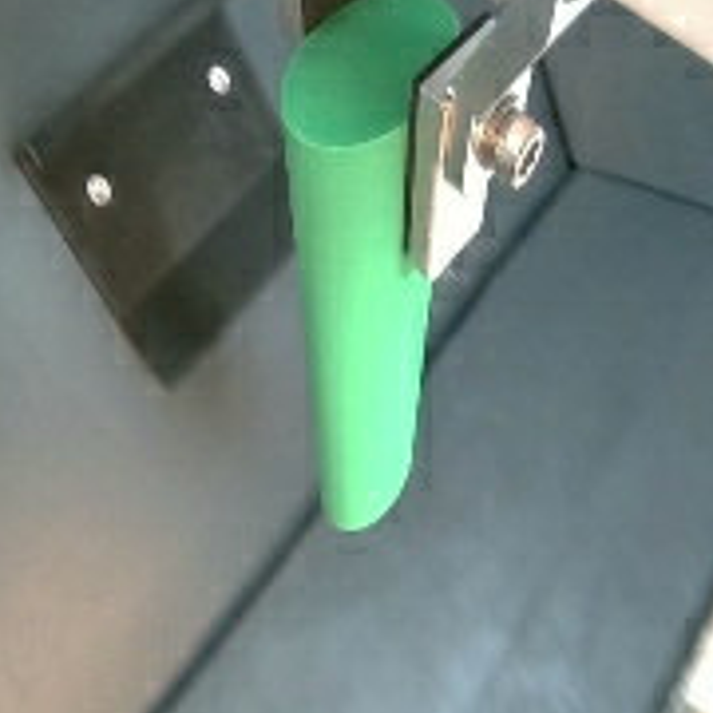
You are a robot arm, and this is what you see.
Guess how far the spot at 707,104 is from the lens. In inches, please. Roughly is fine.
17 in.
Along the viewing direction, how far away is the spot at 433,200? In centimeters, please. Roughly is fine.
12 cm.
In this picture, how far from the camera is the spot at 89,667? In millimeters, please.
334 mm.
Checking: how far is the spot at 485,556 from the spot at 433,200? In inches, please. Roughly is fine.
12 in.
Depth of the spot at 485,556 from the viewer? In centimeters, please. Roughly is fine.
39 cm.
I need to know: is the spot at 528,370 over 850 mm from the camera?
Nope.
